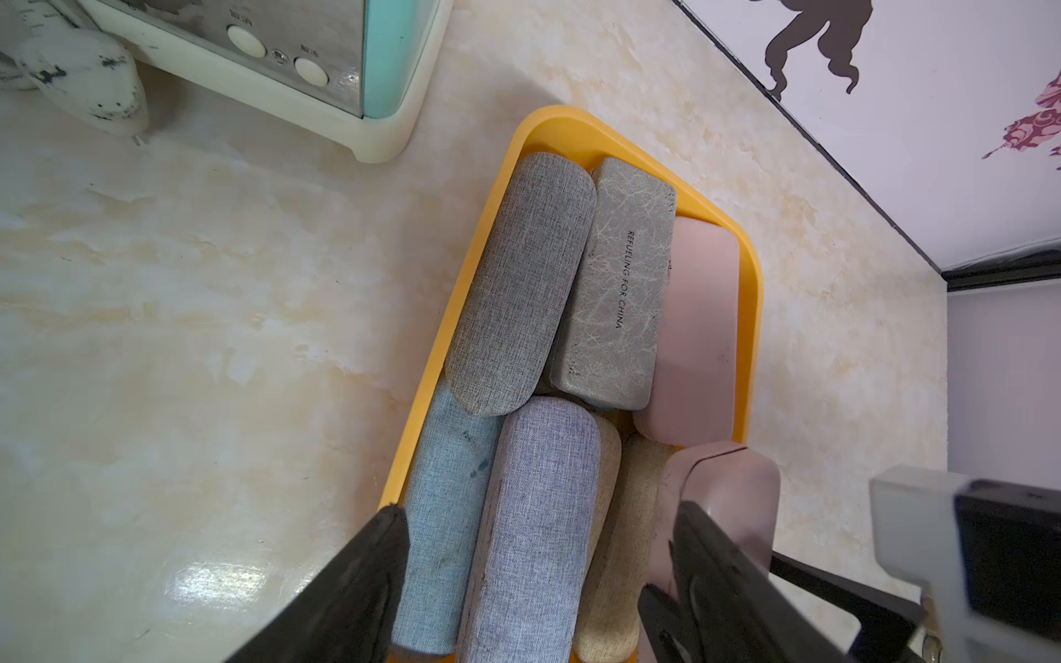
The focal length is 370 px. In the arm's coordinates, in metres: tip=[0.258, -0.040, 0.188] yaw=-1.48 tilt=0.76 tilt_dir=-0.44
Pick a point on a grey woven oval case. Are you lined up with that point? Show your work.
Grey woven oval case: pixel (525, 274)
Where the gripper would land if it went straight down: (429, 449)
Offset right in the picture: about 0.042 m
Offset up in the picture: about 0.095 m
Picture right, in the arm's axes = (cos(yaw), sin(yaw)) = (cos(-1.48), sin(-1.48)) = (0.091, -0.996)
Picture up, in the arm's axes = (-sin(yaw), cos(yaw)) = (0.996, 0.091)
Move = offset right * picture right + offset up * picture up = 0.042 * (0.091, -0.996) + 0.095 * (0.996, 0.091) = (0.098, -0.033) m
New position = tip + move = (0.258, -0.040) + (0.098, -0.033) = (0.356, -0.073) m
Length of the move = sqrt(0.098^2 + (-0.033)^2) = 0.103 m
Lined up (within 0.02 m)? 0.103 >= 0.02, so no
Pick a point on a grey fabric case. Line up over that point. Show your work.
Grey fabric case: pixel (602, 357)
Where the gripper would land if it went straight down: (429, 449)
Offset right in the picture: about 0.097 m
Offset up in the picture: about 0.051 m
Picture right, in the arm's axes = (cos(yaw), sin(yaw)) = (cos(-1.48), sin(-1.48)) = (0.091, -0.996)
Picture up, in the arm's axes = (-sin(yaw), cos(yaw)) = (0.996, 0.091)
Move = offset right * picture right + offset up * picture up = 0.097 * (0.091, -0.996) + 0.051 * (0.996, 0.091) = (0.060, -0.092) m
New position = tip + move = (0.258, -0.040) + (0.060, -0.092) = (0.318, -0.132) m
Length of the move = sqrt(0.060^2 + (-0.092)^2) = 0.110 m
Lined up to begin with (within 0.02 m)? 0.110 >= 0.02, so no
